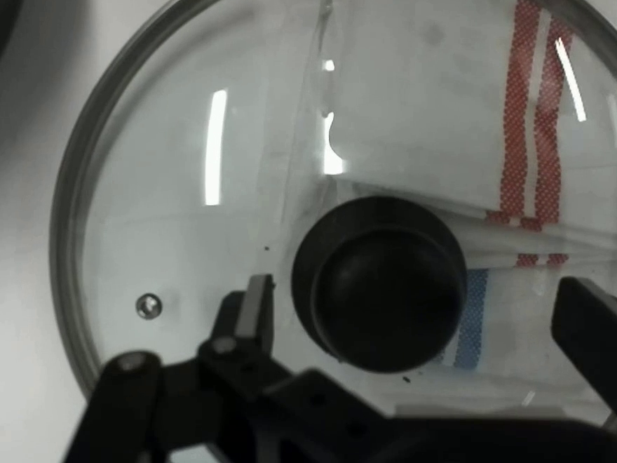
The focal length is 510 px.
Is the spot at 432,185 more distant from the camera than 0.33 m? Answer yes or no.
no

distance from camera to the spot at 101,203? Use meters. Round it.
0.22 m

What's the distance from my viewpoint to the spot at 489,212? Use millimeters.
185 mm

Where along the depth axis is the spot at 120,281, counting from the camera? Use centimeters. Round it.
22 cm

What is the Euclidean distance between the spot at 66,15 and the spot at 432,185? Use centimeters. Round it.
17 cm

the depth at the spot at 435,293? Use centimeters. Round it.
16 cm

